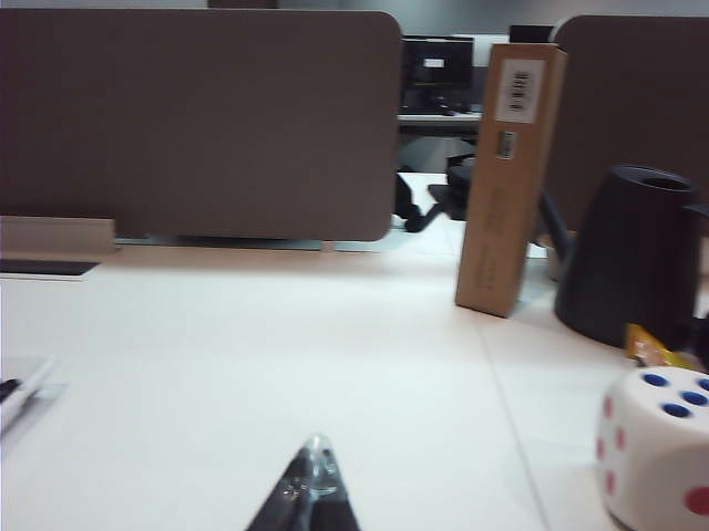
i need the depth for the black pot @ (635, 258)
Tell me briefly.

I'd estimate 20.4 inches.

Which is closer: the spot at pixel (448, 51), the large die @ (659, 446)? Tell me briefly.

The large die @ (659, 446), it seems.

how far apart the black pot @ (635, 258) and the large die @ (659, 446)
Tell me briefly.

Around 10.9 inches.

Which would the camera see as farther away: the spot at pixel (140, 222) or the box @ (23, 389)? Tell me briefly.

Farther: the spot at pixel (140, 222)

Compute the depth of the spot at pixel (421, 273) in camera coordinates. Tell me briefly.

Roughly 28.7 inches.

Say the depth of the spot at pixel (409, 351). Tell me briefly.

Estimated at 20.4 inches.

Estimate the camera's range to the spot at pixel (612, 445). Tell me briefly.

I'd say 13.0 inches.

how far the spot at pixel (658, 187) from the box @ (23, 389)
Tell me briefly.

I'd say 24.4 inches.

